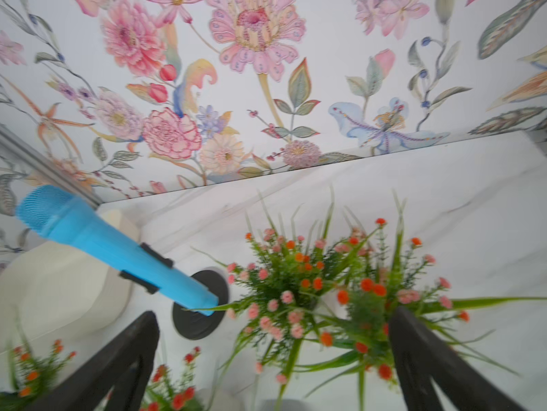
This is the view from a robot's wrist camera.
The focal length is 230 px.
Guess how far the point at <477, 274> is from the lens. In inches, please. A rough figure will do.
13 in
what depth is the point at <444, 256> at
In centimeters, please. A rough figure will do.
35 cm
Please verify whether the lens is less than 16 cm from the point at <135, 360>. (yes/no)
yes
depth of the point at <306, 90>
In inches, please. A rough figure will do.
16 in
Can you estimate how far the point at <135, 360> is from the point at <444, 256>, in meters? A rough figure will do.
0.40 m
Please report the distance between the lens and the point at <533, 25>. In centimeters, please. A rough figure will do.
32 cm
